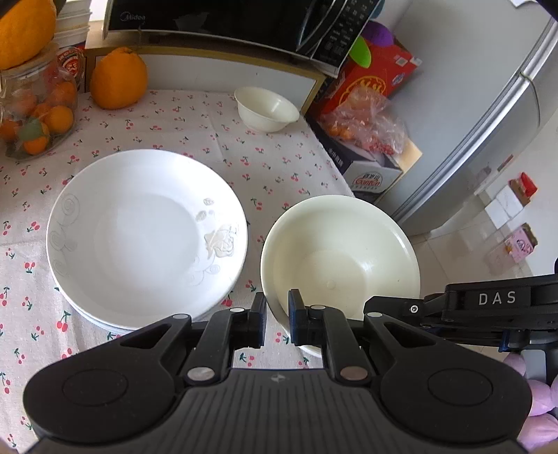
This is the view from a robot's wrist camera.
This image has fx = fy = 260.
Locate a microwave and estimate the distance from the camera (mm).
<223, 17>, 290 mm
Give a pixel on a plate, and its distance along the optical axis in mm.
<146, 230>, 220 mm
